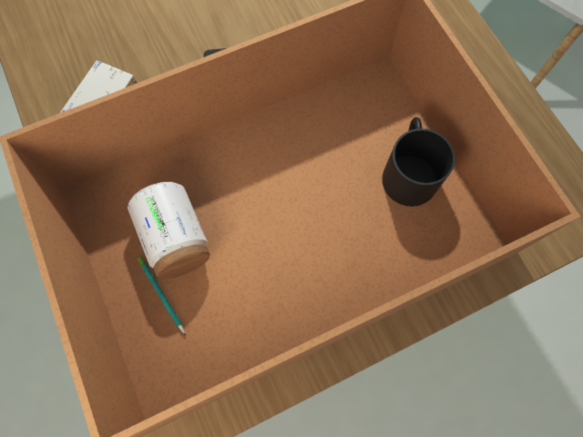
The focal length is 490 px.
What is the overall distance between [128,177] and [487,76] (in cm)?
62.8

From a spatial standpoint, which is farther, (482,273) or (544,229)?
(482,273)

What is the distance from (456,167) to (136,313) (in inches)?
21.42

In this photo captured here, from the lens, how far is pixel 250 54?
67.4cm

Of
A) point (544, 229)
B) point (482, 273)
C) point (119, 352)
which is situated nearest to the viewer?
point (544, 229)

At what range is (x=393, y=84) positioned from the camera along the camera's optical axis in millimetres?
829

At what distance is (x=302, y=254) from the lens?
2.408 ft

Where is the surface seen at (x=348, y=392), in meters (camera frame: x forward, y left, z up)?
(1.472, -0.173, -0.529)

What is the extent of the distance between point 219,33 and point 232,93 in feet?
0.642

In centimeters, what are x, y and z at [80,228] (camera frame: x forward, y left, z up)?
(74.9, 32.5, -1.6)

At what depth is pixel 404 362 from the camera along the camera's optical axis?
1499 millimetres

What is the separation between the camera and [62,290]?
1.885 ft

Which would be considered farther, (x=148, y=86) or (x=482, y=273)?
(x=482, y=273)

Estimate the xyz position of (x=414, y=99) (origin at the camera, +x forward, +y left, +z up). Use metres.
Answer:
(0.819, -0.208, 0.201)

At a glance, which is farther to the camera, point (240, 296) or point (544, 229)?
point (240, 296)

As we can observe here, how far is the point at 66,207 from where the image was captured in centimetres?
73.2

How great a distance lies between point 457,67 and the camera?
2.195 feet

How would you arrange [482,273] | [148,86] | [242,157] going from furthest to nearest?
[242,157] → [482,273] → [148,86]

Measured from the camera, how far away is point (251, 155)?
2.583 feet

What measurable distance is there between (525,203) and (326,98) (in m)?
0.355

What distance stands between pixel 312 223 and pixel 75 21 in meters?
0.574

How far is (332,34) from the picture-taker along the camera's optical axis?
715mm

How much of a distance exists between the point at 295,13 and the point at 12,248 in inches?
50.69
